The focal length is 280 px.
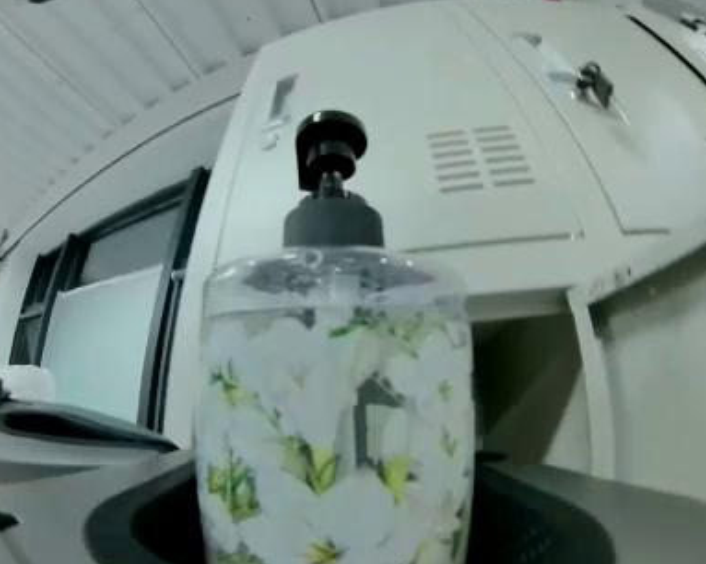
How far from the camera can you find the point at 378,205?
18.8cm

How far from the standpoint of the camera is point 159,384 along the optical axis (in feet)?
3.192

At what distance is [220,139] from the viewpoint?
1315 millimetres

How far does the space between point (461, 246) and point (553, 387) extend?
0.154 m

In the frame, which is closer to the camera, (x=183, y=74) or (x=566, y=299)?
(x=566, y=299)

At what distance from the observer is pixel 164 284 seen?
3.760 feet

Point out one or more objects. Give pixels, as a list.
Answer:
- bottle [336,489]

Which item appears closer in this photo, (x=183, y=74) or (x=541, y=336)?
(x=541, y=336)

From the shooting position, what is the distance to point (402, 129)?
0.212 metres

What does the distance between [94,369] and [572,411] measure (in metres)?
1.984

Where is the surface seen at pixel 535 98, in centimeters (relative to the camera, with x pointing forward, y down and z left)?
(19.5, -15.8, -15.4)

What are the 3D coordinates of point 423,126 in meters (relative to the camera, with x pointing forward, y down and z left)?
(0.208, -0.125, -0.056)

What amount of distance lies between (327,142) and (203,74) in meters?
1.744

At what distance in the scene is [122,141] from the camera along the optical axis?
1362 millimetres

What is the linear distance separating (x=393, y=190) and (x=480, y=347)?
1.204 ft

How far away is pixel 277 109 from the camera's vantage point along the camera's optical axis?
27.4 cm

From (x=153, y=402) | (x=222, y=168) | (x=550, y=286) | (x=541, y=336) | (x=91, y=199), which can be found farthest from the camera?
(x=91, y=199)

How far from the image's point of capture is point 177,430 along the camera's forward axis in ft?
0.519
